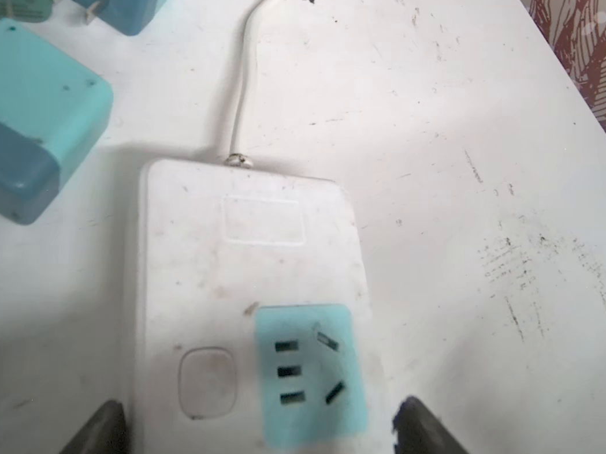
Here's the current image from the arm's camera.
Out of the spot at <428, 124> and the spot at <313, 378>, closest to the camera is the spot at <313, 378>.
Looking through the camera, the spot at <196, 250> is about 11.0cm away.
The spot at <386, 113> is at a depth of 22.8cm.
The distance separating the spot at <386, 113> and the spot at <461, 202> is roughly 6.5cm.
